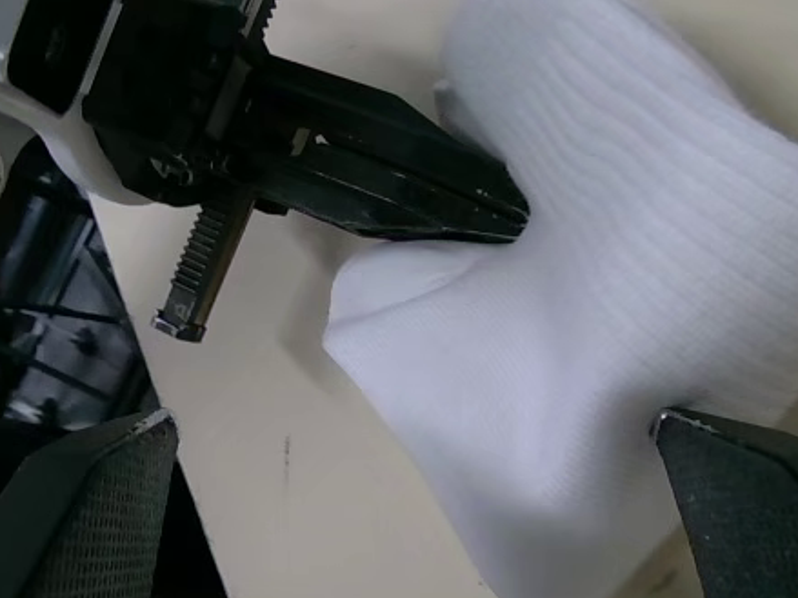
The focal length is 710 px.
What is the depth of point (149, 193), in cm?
18.5
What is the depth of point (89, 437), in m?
0.084
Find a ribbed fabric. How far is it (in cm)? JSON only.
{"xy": [698, 264], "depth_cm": 9.4}
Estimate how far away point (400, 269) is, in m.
0.168
